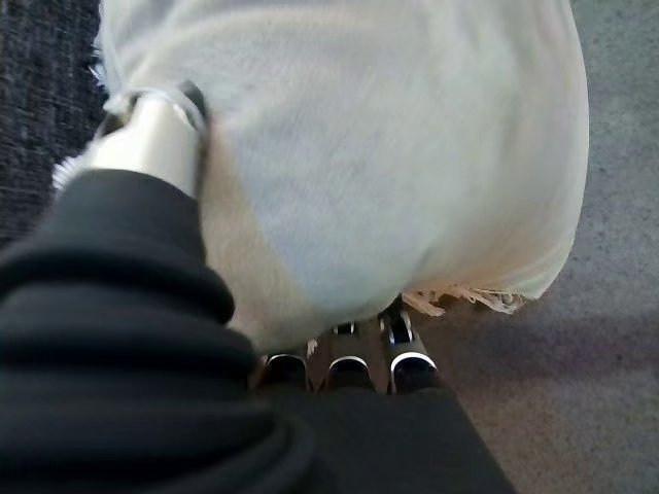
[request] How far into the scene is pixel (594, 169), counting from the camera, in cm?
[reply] 27 cm
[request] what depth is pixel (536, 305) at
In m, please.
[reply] 0.29 m
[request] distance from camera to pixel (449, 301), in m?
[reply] 0.32 m
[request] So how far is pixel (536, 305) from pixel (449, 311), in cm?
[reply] 7 cm
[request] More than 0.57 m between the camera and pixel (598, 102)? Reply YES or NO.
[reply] NO
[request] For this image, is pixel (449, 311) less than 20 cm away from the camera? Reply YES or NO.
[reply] NO
